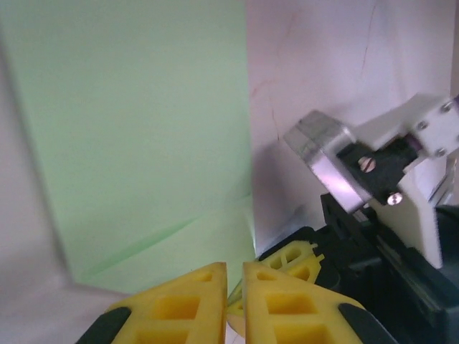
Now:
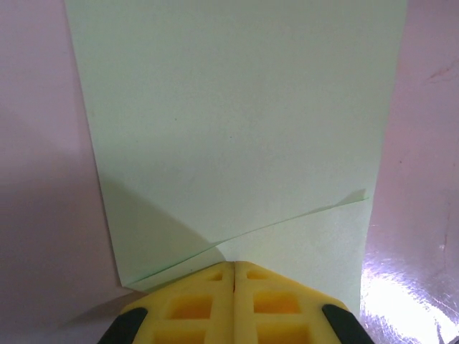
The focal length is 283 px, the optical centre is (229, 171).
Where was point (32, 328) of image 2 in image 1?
out of view
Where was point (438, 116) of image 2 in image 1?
[251, 142]
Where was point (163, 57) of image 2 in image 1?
out of view
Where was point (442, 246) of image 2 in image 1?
hidden
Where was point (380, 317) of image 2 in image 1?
hidden
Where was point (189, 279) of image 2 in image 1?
on the gripper
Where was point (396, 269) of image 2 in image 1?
hidden
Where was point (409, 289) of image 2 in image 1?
hidden
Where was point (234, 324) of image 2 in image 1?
on the gripper
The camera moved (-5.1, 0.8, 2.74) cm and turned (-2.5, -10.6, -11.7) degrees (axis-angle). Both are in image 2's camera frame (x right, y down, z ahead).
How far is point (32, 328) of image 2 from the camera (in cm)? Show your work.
Match in image 1: out of view, so can't triangulate
Depth by eye: about 6.8 cm
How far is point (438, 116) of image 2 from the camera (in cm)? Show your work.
Match in image 1: (251, 142)
Lens distortion: small
Without the rotation = (251, 142) rotated by (2.5, 10.6, 11.7) degrees = (312, 139)
Disparity in x = 312 - 438 = -126 px
Pixels from centre = 312 - 229 = 83 px
Depth = (focal length * move right - pixels from centre * move ahead) / disparity = (283 * (-5.1) - 83 * 2.74) / (-126) = (-1443.3 - 227.42) / (-126) = -1670.72 / (-126) = 13.3 cm
